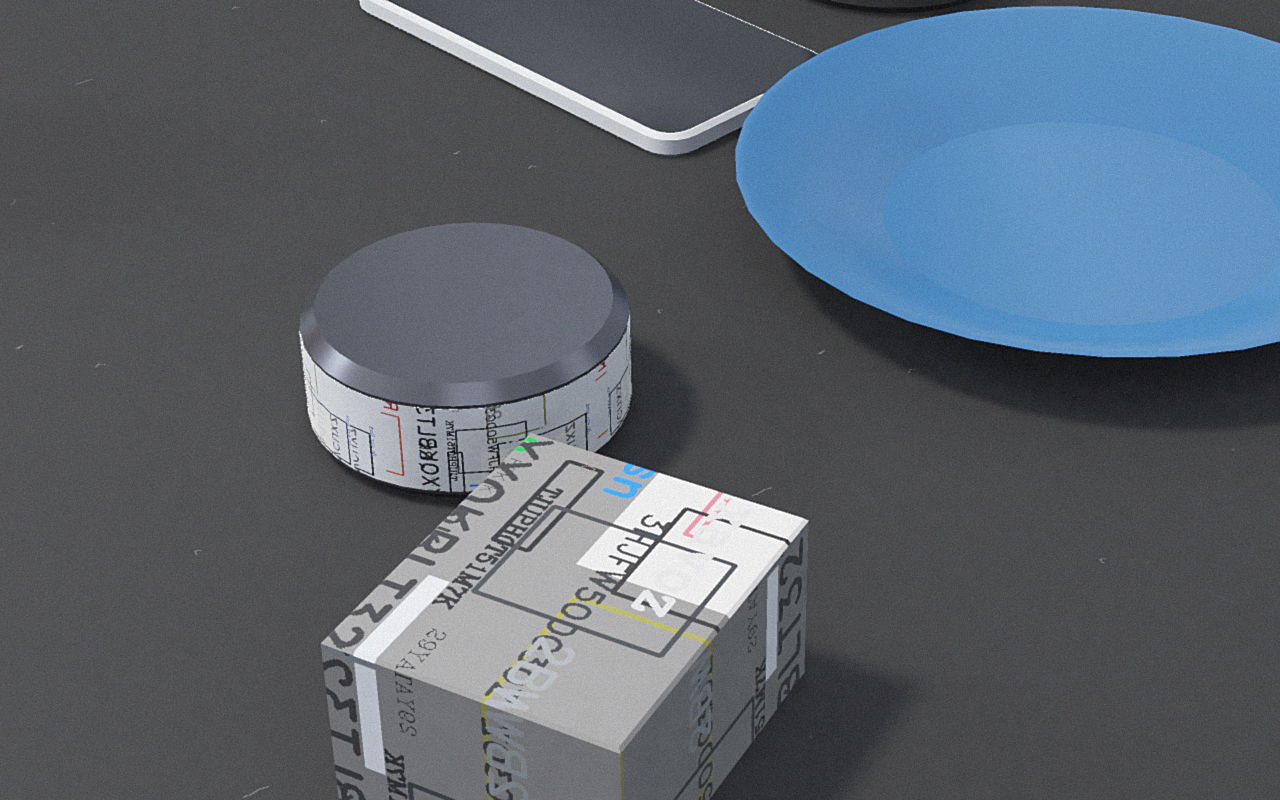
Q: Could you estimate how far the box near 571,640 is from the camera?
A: 0.517 m
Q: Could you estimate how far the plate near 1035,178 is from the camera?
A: 0.754 m
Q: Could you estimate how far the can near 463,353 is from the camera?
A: 0.625 m
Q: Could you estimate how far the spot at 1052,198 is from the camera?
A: 0.744 m
